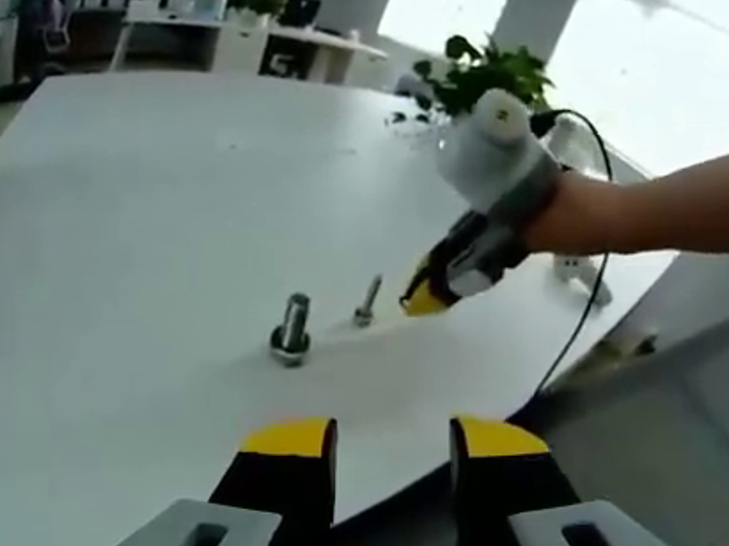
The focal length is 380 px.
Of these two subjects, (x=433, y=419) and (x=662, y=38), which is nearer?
(x=433, y=419)

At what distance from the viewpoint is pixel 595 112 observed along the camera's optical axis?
2.21 m

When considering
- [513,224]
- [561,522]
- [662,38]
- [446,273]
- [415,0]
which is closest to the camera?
[561,522]

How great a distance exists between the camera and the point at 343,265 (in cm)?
45.8

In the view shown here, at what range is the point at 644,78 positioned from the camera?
1.82 m

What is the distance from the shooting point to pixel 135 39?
3527mm

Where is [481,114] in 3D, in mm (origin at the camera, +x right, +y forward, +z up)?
(72, 210, 98)

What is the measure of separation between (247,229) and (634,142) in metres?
2.72

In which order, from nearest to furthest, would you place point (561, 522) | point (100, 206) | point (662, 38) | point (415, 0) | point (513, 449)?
1. point (561, 522)
2. point (513, 449)
3. point (100, 206)
4. point (662, 38)
5. point (415, 0)

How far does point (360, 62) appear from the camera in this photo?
10.411ft

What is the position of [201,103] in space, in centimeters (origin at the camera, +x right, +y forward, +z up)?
(-38.7, 75.4, 38.7)

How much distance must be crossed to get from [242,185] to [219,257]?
173mm

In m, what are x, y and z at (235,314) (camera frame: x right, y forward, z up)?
(-0.125, 0.348, -0.041)

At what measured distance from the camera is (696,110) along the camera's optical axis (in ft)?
5.21

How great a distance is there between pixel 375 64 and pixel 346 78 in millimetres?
332

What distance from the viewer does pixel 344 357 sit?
0.35 m

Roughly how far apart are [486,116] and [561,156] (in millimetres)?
1150

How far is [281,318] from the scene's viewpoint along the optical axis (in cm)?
36.3

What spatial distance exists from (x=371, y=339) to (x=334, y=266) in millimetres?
113

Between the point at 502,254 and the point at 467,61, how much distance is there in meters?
0.89

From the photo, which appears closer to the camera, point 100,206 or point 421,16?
point 100,206

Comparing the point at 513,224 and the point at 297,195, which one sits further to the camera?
the point at 297,195

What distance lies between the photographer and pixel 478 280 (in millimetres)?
277
